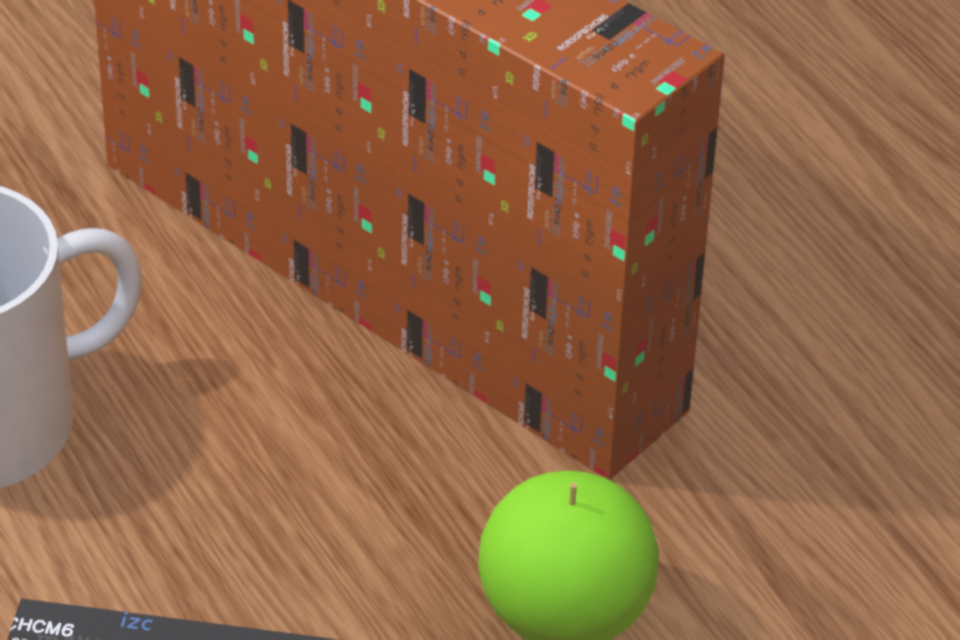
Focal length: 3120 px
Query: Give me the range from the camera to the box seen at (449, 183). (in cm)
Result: 125 centimetres
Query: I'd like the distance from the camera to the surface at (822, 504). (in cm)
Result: 128 centimetres
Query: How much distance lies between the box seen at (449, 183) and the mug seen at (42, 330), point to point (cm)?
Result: 17 centimetres
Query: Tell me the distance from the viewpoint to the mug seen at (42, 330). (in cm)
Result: 124 centimetres
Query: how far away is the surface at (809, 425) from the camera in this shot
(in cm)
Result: 132 centimetres
